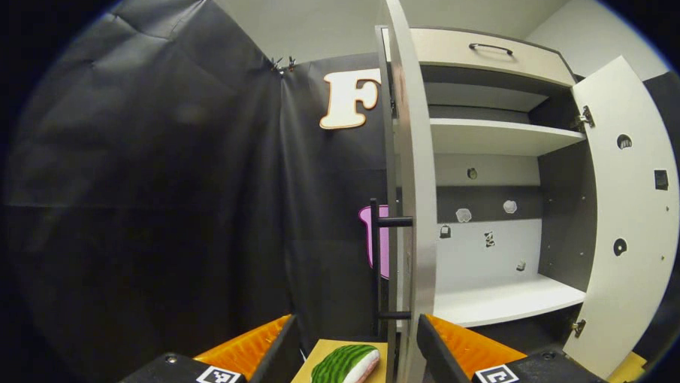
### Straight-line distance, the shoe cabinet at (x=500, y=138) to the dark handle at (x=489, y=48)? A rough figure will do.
0.25 m

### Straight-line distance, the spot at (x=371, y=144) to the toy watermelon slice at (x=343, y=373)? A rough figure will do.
0.84 m

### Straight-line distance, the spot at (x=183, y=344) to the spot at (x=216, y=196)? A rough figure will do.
0.40 m

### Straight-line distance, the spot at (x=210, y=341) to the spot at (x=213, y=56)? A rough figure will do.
0.80 m

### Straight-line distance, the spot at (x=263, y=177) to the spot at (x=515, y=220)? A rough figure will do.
0.84 m

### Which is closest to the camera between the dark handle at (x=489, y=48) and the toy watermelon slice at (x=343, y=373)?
the dark handle

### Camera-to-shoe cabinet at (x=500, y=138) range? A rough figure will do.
0.46 m

